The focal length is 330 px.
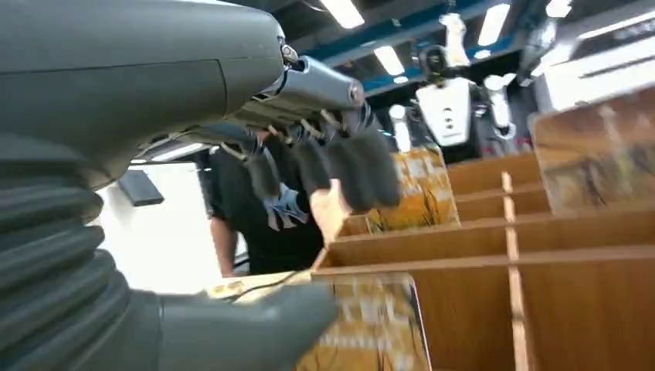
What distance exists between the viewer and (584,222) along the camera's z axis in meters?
0.110

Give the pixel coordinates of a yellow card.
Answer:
(371,331)

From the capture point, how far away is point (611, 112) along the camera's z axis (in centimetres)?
11.3

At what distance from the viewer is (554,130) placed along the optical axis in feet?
0.387

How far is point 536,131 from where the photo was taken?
0.393ft

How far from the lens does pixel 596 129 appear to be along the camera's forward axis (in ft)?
0.375

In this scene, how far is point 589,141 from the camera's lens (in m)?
0.115

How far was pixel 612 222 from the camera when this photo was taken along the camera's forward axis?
108 mm

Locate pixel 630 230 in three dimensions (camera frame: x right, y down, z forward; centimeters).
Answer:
(9.6, 1.4, 10.6)

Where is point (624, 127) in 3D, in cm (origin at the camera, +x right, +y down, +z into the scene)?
(10.0, -2.1, 11.2)

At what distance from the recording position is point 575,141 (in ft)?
0.382
